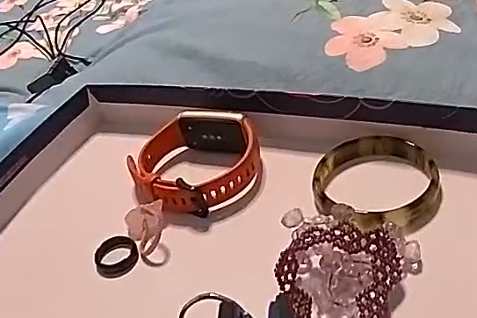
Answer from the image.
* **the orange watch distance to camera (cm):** 30.5
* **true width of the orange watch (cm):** 7.0
